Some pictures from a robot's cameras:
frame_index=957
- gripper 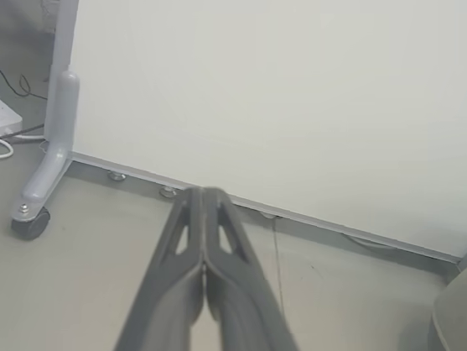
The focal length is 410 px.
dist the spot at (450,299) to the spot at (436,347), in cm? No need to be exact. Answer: Looks like 9 centimeters.
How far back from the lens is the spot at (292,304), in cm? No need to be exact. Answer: It's roughly 80 centimeters from the lens.
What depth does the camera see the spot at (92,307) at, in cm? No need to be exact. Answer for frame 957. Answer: 64 centimeters from the camera.
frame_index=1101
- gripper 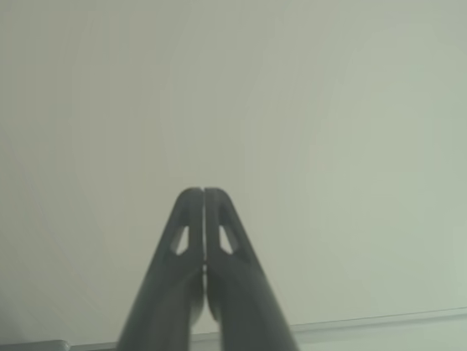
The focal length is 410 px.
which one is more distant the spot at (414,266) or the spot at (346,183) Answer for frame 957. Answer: I'd go with the spot at (414,266).
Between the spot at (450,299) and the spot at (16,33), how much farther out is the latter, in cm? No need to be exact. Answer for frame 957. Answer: Something like 66 centimeters.
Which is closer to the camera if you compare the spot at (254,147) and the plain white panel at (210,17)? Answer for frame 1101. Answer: The plain white panel at (210,17) is closer to the camera.
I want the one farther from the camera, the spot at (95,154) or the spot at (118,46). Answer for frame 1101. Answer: Farther: the spot at (95,154)
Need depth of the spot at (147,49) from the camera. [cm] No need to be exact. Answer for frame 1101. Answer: The spot at (147,49) sits about 57 centimeters away.
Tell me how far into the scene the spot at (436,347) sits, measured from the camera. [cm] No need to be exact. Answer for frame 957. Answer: I'd say 70 centimeters.
